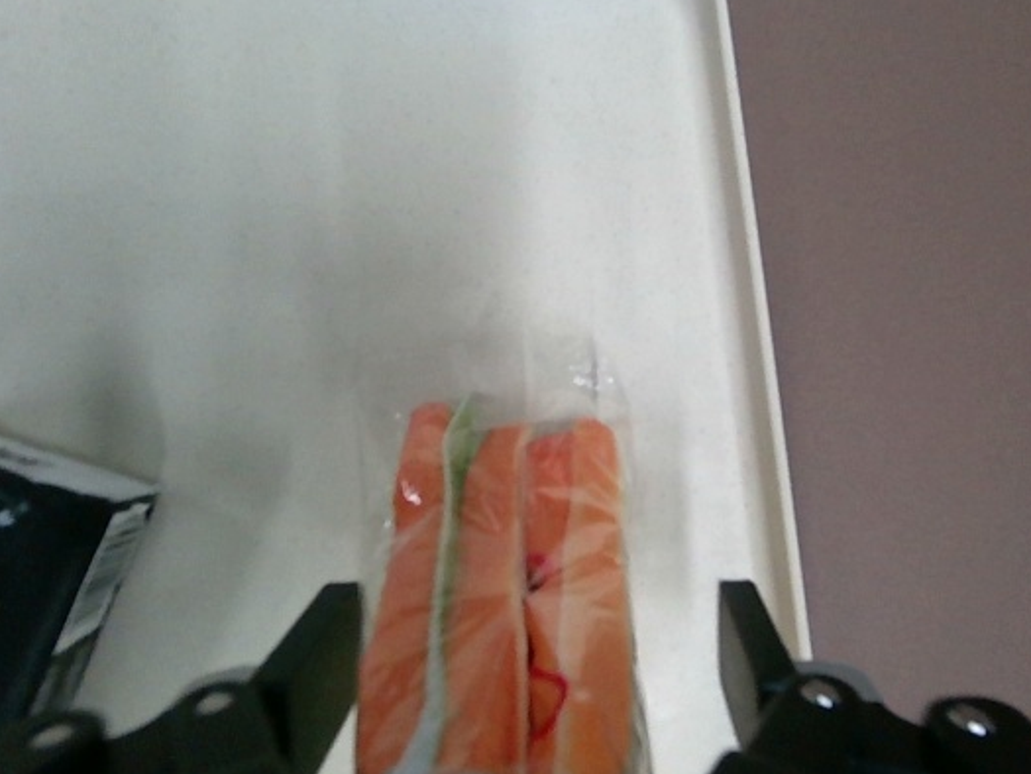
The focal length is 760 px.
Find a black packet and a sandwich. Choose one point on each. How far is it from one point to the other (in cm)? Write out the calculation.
Black packet: pixel (36, 556), depth ≈ 16.2 cm
Sandwich: pixel (497, 556), depth ≈ 14.2 cm
Offset across the image ≈ 10.3 cm
Depth offset = 16.2 - 14.2 = 2.0 cm
Total distance = sqrt(offset across the image^2 + depth offset^2) = sqrt(10.3^2 + 2.0^2) = 10.5 cm
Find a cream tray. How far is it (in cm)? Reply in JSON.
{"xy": [352, 105], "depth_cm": 20.6}
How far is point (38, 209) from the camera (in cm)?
19.4
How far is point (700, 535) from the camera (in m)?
0.211
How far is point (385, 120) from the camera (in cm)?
20.7
